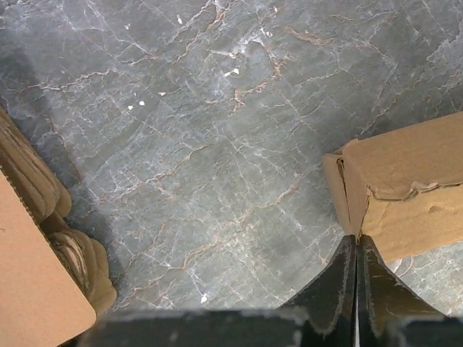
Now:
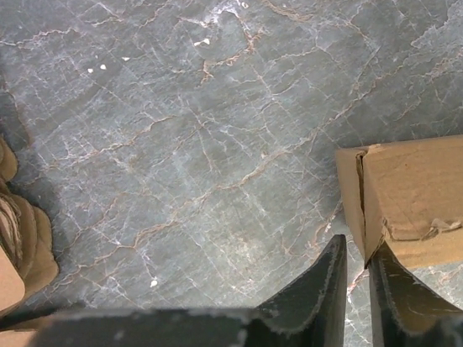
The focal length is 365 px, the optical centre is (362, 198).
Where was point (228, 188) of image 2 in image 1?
[266, 207]
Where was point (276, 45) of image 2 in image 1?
[301, 70]
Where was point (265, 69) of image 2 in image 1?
[292, 93]
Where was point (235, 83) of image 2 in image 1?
[265, 109]
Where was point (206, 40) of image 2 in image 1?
[235, 70]
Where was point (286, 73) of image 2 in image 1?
[313, 95]
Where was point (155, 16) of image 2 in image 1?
[186, 51]
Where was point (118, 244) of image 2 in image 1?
[169, 266]
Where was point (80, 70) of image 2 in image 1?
[121, 107]
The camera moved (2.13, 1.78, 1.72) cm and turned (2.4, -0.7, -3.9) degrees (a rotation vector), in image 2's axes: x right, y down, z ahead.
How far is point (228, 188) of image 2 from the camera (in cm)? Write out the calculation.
Same point in image 1: (266, 207)
Lens distortion: small
Without the rotation = (266, 207) rotated by (-2.4, 0.7, 3.9) degrees = (270, 216)
Disparity in x = 270 - 228 = 42 px
Pixels from centre = 270 - 362 = -92 px
Depth = (focal length × move right - pixels from centre × move ahead) / disparity = (365 × 2.13 - (-92) × 1.72) / 42 = (777.45 - (-158.24)) / 42 = 935.69 / 42 = 22.3 cm
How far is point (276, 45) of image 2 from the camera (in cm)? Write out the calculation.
Same point in image 1: (301, 70)
Lens distortion: small
Without the rotation = (301, 70) rotated by (-2.4, 0.7, 3.9) degrees = (315, 84)
Disparity in x = 315 - 276 = 39 px
Pixels from centre = 315 - 362 = -47 px
Depth = (focal length × move right - pixels from centre × move ahead) / disparity = (365 × 2.13 - (-47) × 1.72) / 39 = (777.45 - (-80.84)) / 39 = 858.29 / 39 = 22.0 cm
